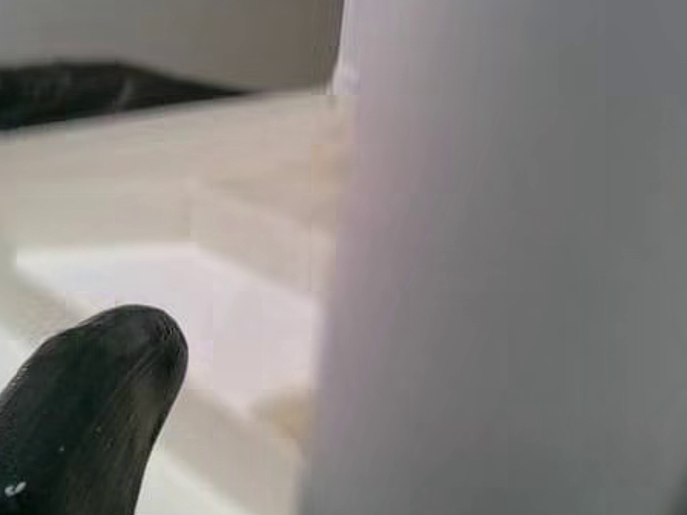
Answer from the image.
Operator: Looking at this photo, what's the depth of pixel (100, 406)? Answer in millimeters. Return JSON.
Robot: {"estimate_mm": 67}
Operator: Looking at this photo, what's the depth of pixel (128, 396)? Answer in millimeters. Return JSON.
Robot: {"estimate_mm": 74}
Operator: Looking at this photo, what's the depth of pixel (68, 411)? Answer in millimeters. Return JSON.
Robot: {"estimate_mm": 64}
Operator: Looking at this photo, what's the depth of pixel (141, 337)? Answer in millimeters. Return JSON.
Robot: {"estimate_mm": 83}
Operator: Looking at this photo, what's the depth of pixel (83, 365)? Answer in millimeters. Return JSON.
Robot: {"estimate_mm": 70}
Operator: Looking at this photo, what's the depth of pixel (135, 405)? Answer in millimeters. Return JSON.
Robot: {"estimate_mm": 75}
